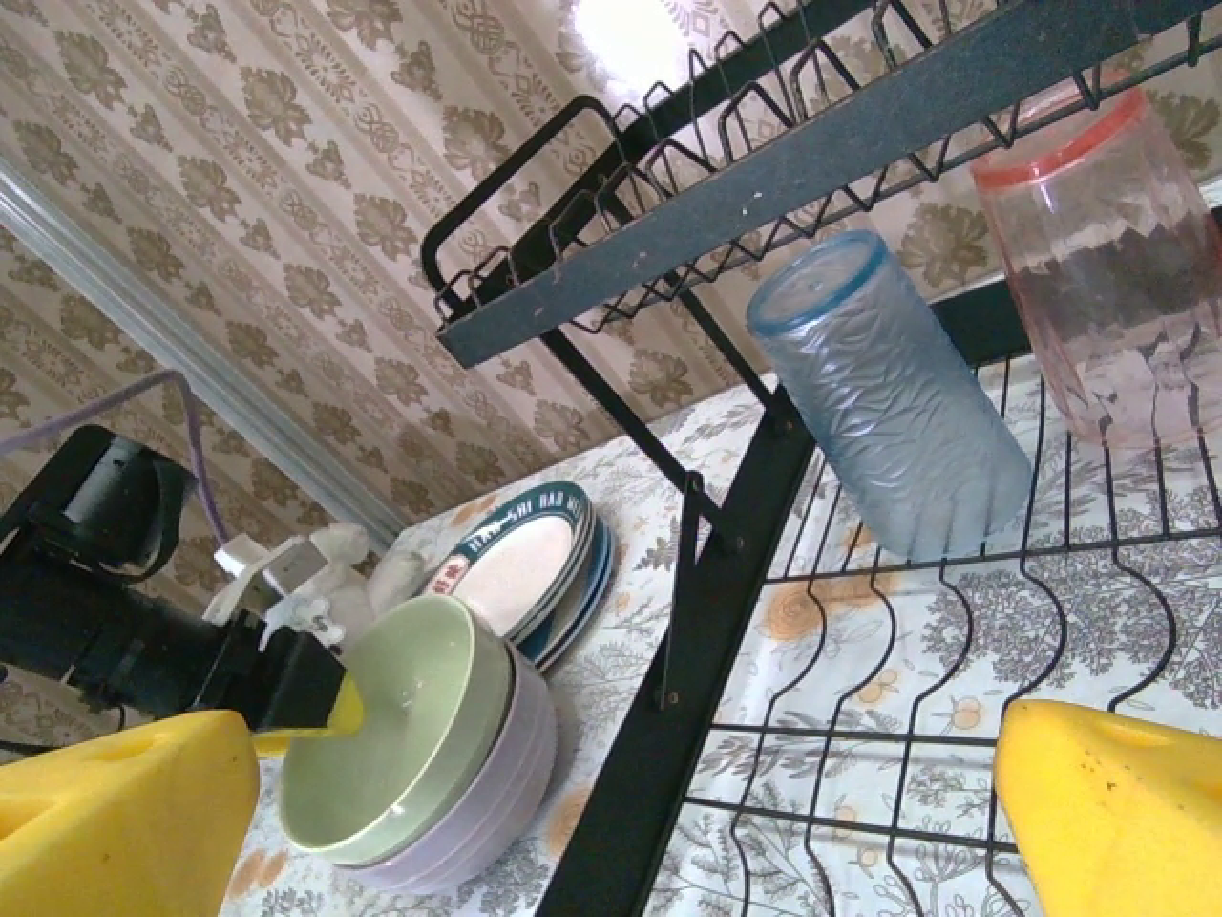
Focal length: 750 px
Pulling the bluish cup @ (892, 400) toward the side edge of the photo it's closest to: right or left?
(A) right (B) left
(A) right
Sweeping your eyes right to left across the picture, which one do you see second, the bluish cup @ (892, 400) or the pink cup @ (1104, 270)?
(A) the pink cup (B) the bluish cup
(B) the bluish cup
